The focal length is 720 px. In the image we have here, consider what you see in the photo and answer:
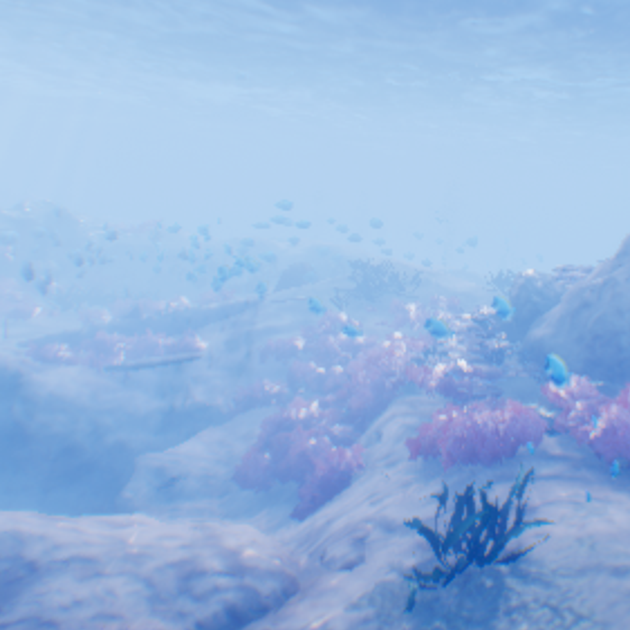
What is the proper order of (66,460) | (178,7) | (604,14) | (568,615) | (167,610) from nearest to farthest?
(568,615), (167,610), (66,460), (604,14), (178,7)

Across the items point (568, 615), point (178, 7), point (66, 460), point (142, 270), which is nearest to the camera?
point (568, 615)

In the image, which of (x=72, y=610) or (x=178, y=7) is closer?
(x=72, y=610)

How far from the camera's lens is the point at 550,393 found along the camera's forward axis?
12290 millimetres

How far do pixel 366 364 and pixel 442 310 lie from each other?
8.39 metres

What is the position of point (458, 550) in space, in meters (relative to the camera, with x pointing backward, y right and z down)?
(-7.85, 1.58, 2.42)

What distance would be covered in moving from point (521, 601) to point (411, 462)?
5566mm

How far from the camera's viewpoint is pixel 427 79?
38756mm

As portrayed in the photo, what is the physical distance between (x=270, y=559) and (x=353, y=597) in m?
1.48

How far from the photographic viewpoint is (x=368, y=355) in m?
19.3

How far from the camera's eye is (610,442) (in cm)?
973

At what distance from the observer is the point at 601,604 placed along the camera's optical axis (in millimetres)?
6498

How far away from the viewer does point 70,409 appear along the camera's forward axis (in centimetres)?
1974

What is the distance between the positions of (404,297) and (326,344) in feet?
17.3

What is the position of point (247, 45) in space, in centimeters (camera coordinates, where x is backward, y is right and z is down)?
(-3568, -324, -1369)

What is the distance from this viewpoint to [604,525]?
8.01m

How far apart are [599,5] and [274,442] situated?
56.7 feet

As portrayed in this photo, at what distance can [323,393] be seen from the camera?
20018 millimetres

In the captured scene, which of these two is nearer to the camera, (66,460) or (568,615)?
(568,615)

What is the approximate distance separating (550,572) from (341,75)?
37.3 metres

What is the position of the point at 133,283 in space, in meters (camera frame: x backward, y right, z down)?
(-36.51, -8.30, -1.82)

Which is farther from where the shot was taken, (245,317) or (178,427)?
(245,317)

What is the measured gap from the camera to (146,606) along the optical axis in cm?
899
